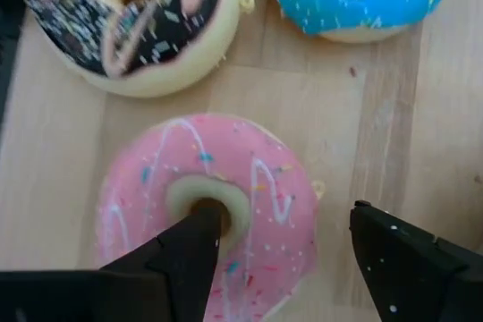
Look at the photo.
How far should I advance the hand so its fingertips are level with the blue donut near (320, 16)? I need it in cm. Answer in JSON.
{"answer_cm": 3}
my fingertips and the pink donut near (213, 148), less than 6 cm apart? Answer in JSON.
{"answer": true}
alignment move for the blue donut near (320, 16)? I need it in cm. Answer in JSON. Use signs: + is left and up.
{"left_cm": -1, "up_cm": 7}
